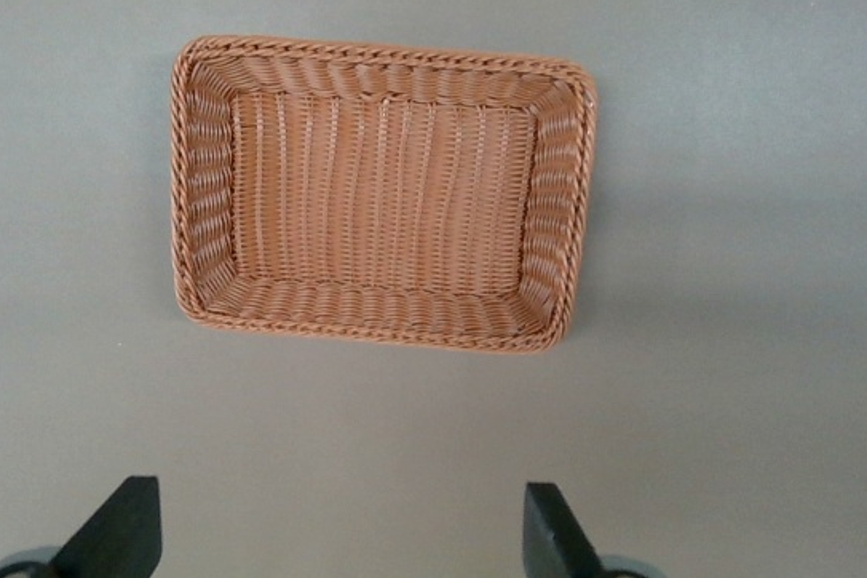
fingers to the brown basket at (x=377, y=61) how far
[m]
About 0.409 m.
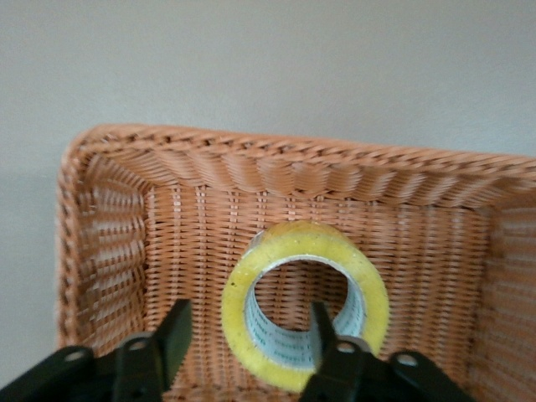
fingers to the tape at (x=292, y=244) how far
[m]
About 0.063 m.
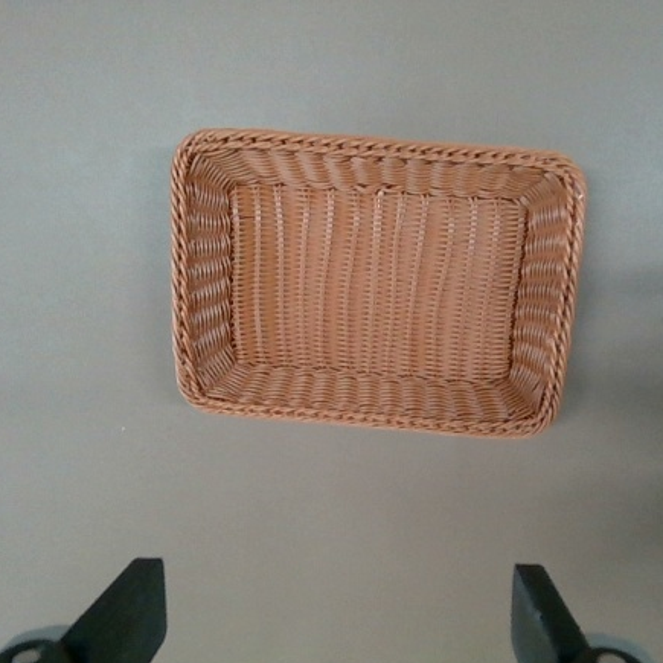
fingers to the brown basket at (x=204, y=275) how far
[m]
About 0.428 m.
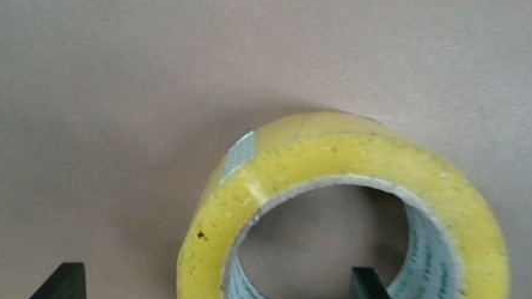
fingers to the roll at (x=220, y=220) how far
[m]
About 0.038 m.
